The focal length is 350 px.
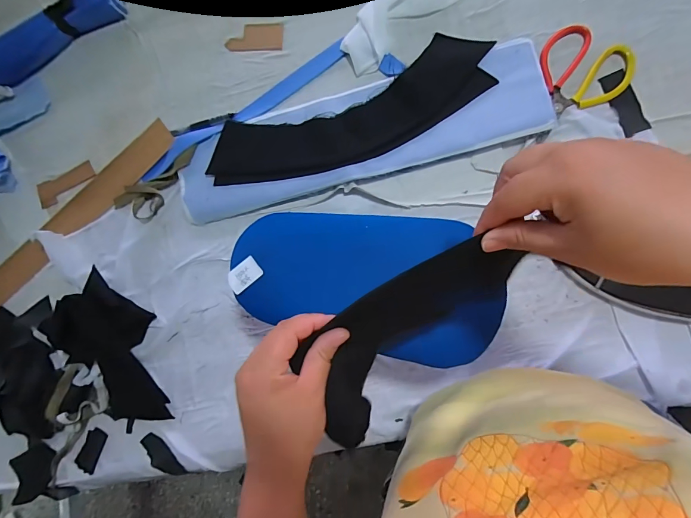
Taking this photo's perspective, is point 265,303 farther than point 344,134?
No

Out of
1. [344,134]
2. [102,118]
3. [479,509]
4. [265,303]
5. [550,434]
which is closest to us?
[479,509]

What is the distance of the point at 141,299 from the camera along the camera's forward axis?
521mm

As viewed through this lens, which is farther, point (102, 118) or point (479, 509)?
point (102, 118)

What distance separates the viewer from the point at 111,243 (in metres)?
0.523

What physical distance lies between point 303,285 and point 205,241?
0.683 ft

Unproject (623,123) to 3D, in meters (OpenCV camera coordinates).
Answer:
(0.347, -0.169, 0.438)

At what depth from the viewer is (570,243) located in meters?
0.180

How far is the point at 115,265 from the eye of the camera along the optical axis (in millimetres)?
511

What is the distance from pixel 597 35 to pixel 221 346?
644 millimetres

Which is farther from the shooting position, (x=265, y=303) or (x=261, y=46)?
(x=261, y=46)

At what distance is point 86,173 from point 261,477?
52.9cm

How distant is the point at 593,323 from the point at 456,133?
289 millimetres

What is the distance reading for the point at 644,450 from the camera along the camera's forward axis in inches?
7.97

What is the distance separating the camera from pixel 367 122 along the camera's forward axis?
474mm

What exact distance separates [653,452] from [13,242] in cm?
81.0

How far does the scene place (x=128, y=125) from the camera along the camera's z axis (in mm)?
533

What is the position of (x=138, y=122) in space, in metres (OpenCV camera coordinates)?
(-0.314, -0.207, 0.532)

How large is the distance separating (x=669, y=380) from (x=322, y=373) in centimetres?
42.1

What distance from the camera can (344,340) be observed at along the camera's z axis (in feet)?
0.890

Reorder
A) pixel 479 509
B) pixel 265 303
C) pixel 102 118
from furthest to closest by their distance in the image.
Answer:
pixel 102 118
pixel 265 303
pixel 479 509

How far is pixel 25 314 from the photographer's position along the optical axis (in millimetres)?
537

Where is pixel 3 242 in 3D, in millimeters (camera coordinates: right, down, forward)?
(-548, -27, 562)
